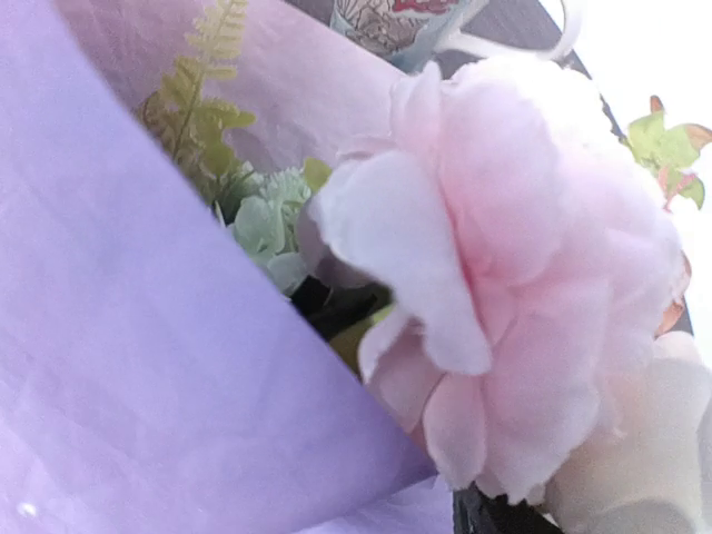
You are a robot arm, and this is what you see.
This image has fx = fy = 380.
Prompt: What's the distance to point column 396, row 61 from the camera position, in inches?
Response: Approximately 8.1 inches.

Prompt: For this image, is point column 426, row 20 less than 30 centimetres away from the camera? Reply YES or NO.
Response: YES

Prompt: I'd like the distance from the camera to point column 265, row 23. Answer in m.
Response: Its depth is about 0.204 metres.

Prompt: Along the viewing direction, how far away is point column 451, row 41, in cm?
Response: Roughly 18.5 centimetres from the viewpoint.

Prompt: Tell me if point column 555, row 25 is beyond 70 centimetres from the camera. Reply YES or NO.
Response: NO

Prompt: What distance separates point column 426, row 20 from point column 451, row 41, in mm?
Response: I get 27 millimetres.

